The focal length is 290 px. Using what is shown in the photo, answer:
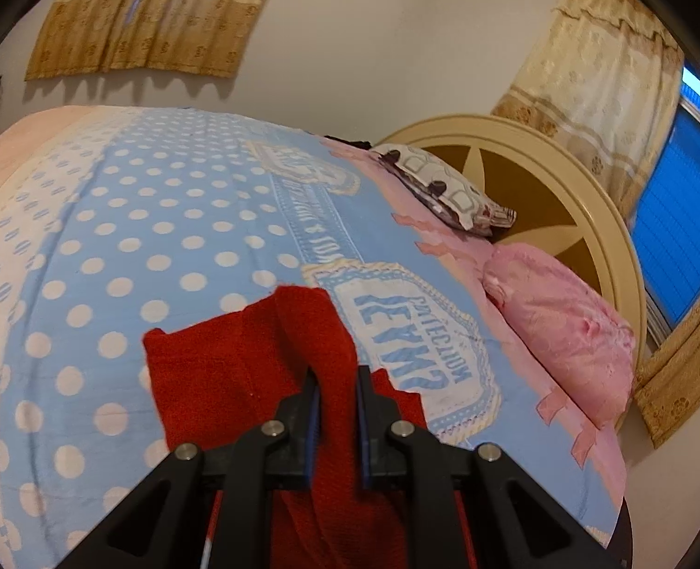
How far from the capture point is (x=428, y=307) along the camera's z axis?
480 millimetres

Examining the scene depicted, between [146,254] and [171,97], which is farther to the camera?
[171,97]

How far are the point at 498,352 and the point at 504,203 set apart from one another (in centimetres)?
83.0

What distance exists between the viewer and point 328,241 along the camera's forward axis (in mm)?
479

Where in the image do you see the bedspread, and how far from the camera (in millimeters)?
(160, 226), 325 millimeters

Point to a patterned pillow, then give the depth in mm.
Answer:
(443, 189), 938 mm

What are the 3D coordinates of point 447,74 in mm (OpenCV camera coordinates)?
(569, -1219, 1237)

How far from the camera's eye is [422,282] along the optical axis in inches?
21.14

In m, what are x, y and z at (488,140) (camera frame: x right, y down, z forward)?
(0.642, -0.672, 1.080)

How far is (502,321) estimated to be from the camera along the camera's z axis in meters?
0.586

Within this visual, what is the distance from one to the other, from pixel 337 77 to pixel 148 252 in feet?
6.353

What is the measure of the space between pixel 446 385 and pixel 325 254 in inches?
10.47

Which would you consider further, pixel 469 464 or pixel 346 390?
pixel 346 390

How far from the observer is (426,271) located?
577 millimetres

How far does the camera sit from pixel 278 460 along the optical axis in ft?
0.210

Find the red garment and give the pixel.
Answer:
(225,369)

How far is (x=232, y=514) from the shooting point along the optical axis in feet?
0.134

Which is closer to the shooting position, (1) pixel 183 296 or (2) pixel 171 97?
(1) pixel 183 296

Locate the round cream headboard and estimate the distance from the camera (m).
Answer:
[554,170], 0.847 m

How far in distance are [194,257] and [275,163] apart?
422 millimetres

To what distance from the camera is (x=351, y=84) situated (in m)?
1.677

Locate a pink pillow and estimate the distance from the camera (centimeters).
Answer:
[560,328], 52.3 centimeters
